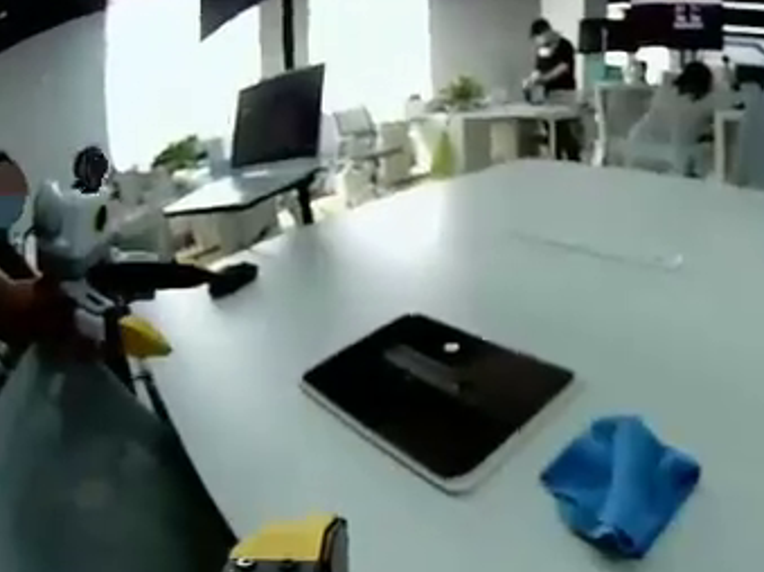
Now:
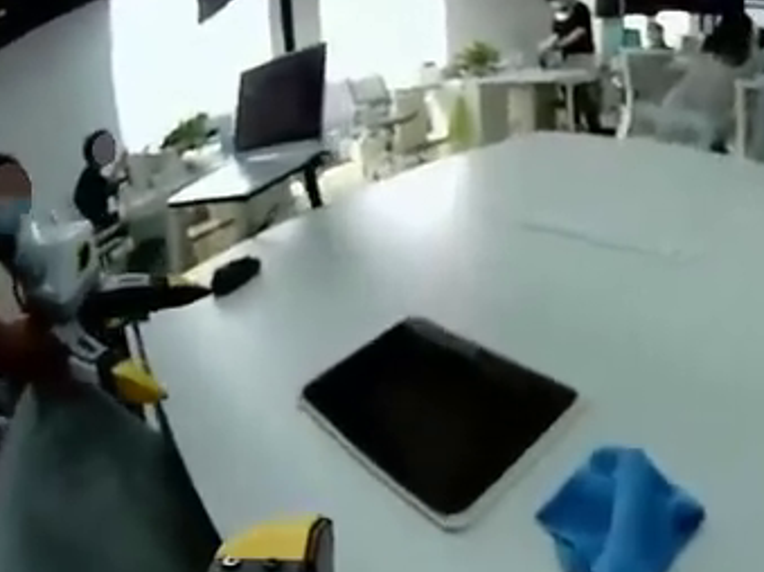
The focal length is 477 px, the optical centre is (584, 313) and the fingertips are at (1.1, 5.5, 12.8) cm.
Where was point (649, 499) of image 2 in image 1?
[648, 458]
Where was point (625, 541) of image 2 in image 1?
[626, 494]
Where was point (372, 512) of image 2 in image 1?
[378, 481]
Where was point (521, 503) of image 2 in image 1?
[524, 467]
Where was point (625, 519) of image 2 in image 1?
[625, 475]
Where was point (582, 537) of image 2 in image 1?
[584, 493]
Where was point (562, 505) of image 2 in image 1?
[564, 466]
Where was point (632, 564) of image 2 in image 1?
[635, 512]
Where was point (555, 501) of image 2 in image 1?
[557, 462]
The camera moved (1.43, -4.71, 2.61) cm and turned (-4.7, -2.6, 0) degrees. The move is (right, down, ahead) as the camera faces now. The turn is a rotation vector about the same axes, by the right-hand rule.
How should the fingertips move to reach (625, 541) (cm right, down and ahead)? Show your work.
Match in image 1: (626, 494)
Lens distortion: too large to triangulate
Depth ~ 25.2 cm
Right of the camera ~ 2.4 cm
Down from the camera ~ 13.2 cm
From the fingertips = (right, down, depth) - fingertips = (2.4, 13.2, 25.2) - (1.1, 5.5, 12.8) = (1.3, 7.7, 12.4) cm
Between the fingers? no
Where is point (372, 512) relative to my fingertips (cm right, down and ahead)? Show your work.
Match in image 1: (378, 481)
Lens distortion: too large to triangulate
Depth ~ 29.5 cm
Right of the camera ~ -15.1 cm
Down from the camera ~ 14.2 cm
From the fingertips = (right, down, depth) - fingertips = (-15.1, 14.2, 29.5) - (1.1, 5.5, 12.8) = (-16.2, 8.7, 16.7) cm
Between the fingers? no
